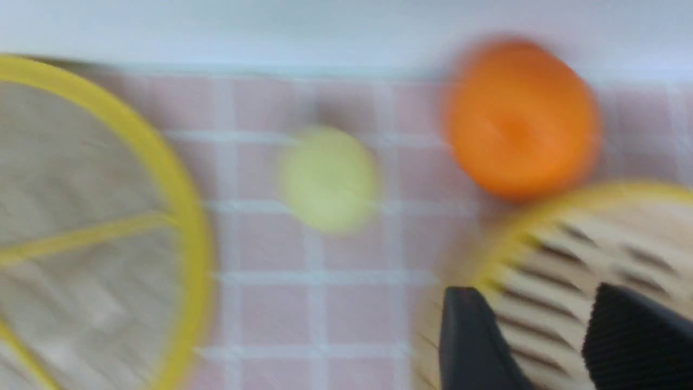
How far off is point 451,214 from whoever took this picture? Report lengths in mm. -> 281 mm.
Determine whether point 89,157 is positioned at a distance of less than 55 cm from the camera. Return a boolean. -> True
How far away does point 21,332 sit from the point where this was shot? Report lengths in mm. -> 232 mm.
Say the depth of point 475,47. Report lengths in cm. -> 26.6 cm.
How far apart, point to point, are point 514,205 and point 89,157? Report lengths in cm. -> 22.6 cm.
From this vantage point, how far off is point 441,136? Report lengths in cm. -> 28.6 cm.
